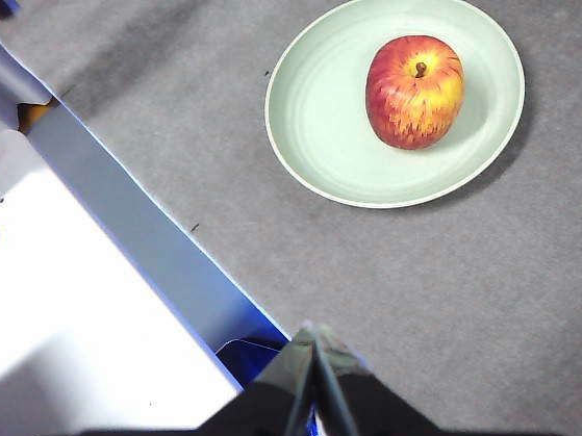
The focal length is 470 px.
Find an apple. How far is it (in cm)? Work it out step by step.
Position in the image: (413, 91)
Edges: (365, 92), (463, 92)
Size in pixels = 463 - 365 = 98 px
Real size ≈ 6.9 cm
Depth = focal length · real size / size in pixels = 470 · 6.9 / 98 = 33.1 cm
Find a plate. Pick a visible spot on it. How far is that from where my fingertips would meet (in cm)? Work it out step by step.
Where the fingertips would meet: pixel (315, 338), depth ≈ 13.4 cm
Plate: pixel (318, 116), depth ≈ 40.3 cm
Forward = object depth - fingertip depth = 40.3 - 13.4 = 26.9 cm
Right of the fingertips ≈ 0.2 cm
Down from the fingertips ≈ -13.9 cm
Distance = √(forward² + right² + down²) = √(26.9² + 0.2² + (-13.9)²) = 30.3 cm
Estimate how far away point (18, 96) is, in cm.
143.5
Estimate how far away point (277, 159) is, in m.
0.400
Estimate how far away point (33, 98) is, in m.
1.460
